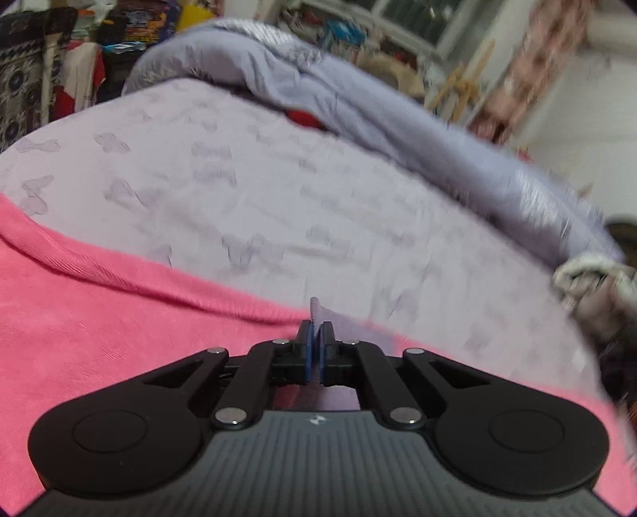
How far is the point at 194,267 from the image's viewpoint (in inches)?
7.65

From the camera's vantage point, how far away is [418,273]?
35.4 centimetres

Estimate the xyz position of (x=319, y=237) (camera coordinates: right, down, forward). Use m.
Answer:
(0.000, -0.023, 0.305)

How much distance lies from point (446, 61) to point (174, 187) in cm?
265.1

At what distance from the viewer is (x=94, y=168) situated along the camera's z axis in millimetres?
211

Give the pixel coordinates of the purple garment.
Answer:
[319,314]

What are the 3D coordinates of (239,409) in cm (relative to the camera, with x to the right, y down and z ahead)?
(-1.9, 3.5, 6.2)

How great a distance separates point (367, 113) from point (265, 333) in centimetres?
58.5

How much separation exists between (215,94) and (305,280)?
0.46m

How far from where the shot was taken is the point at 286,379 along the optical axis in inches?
3.79

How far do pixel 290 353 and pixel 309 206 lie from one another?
255mm

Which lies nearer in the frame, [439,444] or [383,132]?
[439,444]

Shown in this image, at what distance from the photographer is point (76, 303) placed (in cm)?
12.8

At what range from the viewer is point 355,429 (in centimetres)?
5.7

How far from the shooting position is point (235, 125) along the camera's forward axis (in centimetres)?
42.7

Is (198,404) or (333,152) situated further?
(333,152)

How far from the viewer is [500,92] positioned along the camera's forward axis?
147.6 centimetres

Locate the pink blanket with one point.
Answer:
[100, 326]

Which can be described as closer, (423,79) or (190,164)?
(190,164)
